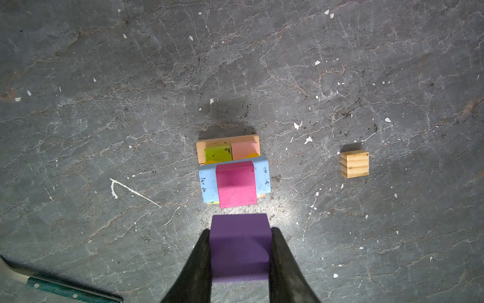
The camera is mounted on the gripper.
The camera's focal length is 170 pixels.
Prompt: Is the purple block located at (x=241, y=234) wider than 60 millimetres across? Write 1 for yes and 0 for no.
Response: 0

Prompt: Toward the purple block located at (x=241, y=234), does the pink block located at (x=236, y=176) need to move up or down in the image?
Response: Down

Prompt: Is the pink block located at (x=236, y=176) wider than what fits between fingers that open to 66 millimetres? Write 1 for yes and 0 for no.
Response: 0

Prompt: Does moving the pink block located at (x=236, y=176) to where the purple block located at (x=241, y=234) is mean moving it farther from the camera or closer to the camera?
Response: Closer

